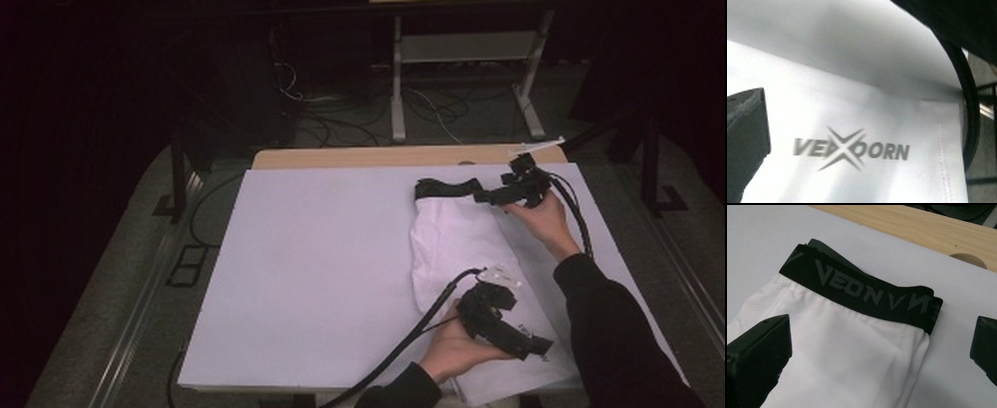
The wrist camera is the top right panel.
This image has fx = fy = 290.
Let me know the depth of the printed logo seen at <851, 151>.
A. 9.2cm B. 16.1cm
B
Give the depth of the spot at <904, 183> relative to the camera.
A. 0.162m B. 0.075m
A
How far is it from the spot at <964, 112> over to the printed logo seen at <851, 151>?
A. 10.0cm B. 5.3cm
A
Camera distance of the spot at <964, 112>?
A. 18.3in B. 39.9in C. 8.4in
C
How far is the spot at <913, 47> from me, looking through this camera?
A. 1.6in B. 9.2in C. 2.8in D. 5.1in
B
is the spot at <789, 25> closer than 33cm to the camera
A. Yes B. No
A
